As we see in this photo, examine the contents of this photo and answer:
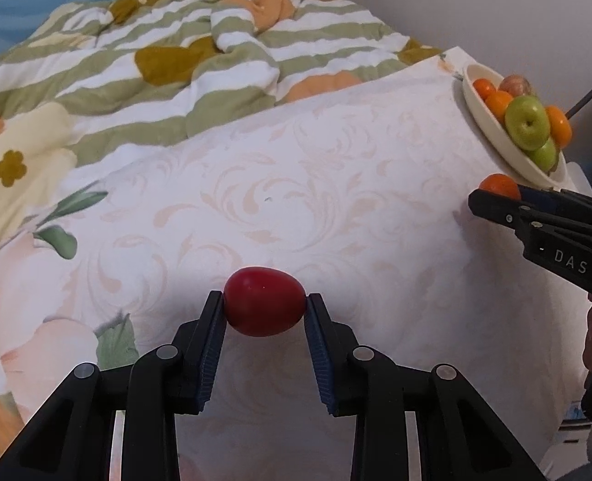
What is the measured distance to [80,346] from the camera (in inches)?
4.43

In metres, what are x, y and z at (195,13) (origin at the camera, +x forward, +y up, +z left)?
(0.520, 0.589, 0.244)

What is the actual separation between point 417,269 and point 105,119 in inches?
20.05

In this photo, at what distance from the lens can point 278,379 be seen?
131 millimetres

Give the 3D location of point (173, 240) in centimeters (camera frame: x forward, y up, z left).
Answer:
(14.7, 0.0, 6.8)

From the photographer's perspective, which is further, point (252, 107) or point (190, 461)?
point (252, 107)

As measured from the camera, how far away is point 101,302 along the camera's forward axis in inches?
4.91

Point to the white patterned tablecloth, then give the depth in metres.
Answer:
(314,186), 0.178 metres

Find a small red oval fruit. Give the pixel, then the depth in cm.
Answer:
[265, 302], 10.3 cm

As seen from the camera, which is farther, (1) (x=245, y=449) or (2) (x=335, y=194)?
(2) (x=335, y=194)

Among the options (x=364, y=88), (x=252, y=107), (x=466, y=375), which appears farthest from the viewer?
(x=252, y=107)

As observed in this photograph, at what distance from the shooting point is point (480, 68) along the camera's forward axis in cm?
27.3

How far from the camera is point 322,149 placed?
191 mm

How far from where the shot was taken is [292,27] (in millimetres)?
595

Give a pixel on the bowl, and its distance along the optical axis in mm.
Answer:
(493,131), 225 mm

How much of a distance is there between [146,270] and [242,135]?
0.111 metres

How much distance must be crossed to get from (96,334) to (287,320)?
0.344 feet

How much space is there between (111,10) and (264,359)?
38.48 inches

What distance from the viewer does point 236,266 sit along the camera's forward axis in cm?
14.9

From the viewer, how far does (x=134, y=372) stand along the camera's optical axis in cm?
6.1
